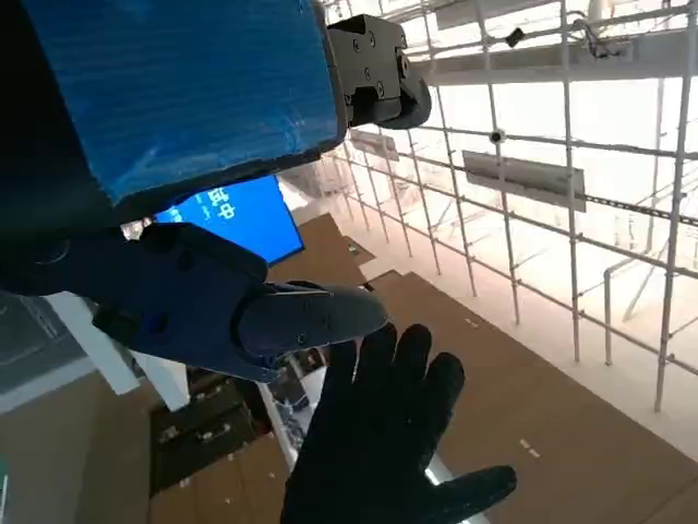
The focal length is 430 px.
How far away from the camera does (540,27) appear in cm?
240.3

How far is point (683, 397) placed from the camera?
7.883ft

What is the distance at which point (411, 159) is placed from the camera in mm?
4194

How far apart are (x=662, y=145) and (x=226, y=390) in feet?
10.587

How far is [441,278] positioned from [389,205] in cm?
115.9

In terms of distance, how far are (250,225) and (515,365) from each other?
2.111m

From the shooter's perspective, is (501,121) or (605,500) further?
(501,121)

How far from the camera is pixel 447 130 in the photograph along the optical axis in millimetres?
3465

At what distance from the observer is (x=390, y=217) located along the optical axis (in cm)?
465.4

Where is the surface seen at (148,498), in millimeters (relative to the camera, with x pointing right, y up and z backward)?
(-1200, -1408, -2554)

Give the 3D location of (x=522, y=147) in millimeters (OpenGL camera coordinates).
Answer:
(1212, 808, -2945)

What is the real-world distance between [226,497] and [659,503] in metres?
2.217

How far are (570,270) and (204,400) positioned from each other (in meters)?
2.870

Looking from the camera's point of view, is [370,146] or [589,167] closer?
[589,167]

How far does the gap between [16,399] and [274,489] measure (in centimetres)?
162.5

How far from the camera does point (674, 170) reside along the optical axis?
84.76 inches

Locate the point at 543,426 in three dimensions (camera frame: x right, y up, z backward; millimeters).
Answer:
(1063, -875, -2303)

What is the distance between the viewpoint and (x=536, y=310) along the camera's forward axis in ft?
10.780

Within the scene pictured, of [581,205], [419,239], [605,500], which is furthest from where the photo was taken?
[419,239]

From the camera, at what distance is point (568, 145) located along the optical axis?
2.601 m

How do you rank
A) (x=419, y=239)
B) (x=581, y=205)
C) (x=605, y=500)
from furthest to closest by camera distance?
1. (x=419, y=239)
2. (x=581, y=205)
3. (x=605, y=500)

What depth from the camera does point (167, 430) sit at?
9.988 ft

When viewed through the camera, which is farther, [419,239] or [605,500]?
[419,239]
